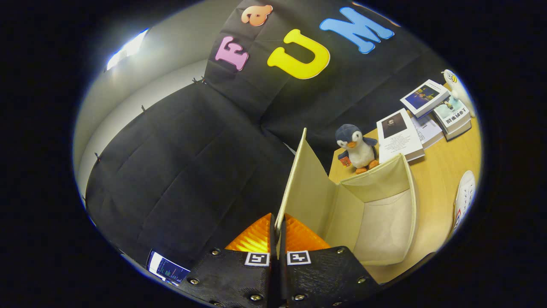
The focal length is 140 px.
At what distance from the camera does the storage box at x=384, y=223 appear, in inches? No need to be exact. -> Close to 11 inches.
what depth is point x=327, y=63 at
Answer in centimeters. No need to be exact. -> It's about 54 centimeters away.
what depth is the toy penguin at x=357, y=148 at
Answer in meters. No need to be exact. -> Its depth is about 0.46 meters.
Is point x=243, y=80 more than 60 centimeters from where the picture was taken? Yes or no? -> Yes.
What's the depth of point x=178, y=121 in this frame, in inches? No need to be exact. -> Estimated at 29 inches.
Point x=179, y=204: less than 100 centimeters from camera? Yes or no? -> Yes.
